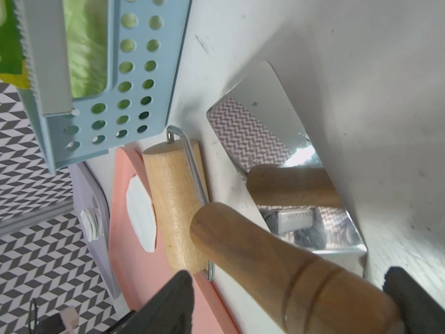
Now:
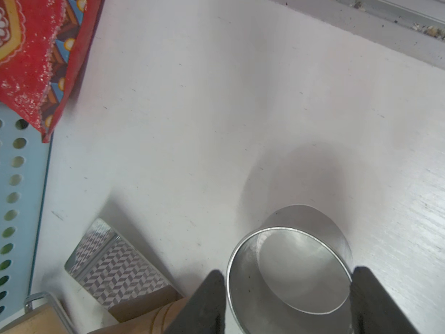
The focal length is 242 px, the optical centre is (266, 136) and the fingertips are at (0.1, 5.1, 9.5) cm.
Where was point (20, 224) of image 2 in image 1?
[164, 39]
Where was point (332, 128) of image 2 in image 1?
out of view
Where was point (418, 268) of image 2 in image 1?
out of view
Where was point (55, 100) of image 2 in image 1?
out of view
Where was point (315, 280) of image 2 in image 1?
out of view
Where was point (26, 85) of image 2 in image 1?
out of view
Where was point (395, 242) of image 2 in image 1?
out of view
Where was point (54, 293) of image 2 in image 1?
[188, 133]
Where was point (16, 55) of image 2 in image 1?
out of view
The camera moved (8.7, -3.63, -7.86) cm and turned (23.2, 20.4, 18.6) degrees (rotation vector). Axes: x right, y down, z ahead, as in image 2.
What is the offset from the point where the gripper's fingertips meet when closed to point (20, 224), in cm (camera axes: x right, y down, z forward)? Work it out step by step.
Match in image 1: (164, 39)
Lens distortion: small, but non-square pixels can throw off triangulation
Depth ≈ 20.8 cm
Right of the camera ≈ -21.3 cm
Down from the camera ≈ 7.0 cm
From the fingertips = (right, down, depth) − fingertips = (-21.3, 7.0, 20.8) − (0.1, 5.1, 9.5) = (-21.4, 1.9, 11.3) cm
Between the fingers? no
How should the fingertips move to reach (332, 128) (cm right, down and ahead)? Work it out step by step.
Match in image 1: out of view, so can't triangulate
Depth ≈ 14.6 cm
Right of the camera = (x − centre x) × depth ÷ focal length = (332 − 266) × 14.6 ÷ 242 = 4.0 cm
Down from the camera = (y − centre y) × depth ÷ focal length = (128 − 136) × 14.6 ÷ 242 = -0.5 cm
From the fingertips = (right, down, depth) − fingertips = (4.0, -0.5, 14.6) − (0.1, 5.1, 9.5) = (3.9, -5.6, 5.1) cm
Between the fingers? no
